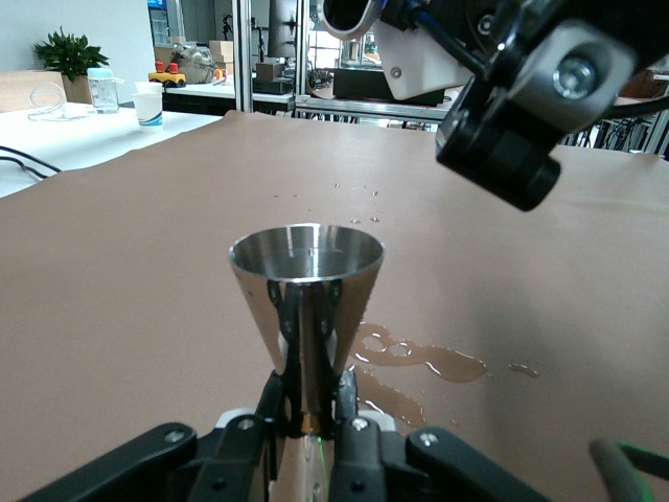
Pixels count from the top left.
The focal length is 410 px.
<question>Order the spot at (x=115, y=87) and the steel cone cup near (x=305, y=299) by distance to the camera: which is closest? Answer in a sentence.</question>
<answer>I'd say the steel cone cup near (x=305, y=299).</answer>
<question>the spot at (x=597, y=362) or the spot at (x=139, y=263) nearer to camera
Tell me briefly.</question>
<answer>Closer: the spot at (x=597, y=362)</answer>
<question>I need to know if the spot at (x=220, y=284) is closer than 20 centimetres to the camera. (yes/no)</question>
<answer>no</answer>
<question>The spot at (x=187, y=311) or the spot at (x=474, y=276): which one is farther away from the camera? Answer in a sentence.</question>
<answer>The spot at (x=474, y=276) is the more distant one.</answer>
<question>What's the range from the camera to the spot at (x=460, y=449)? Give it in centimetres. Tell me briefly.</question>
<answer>10.7 centimetres from the camera.</answer>
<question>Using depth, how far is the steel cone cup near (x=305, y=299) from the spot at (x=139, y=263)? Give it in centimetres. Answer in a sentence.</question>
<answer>That's roughly 35.5 centimetres.</answer>
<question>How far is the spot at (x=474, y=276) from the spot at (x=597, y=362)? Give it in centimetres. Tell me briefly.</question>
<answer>Roughly 14.0 centimetres.</answer>
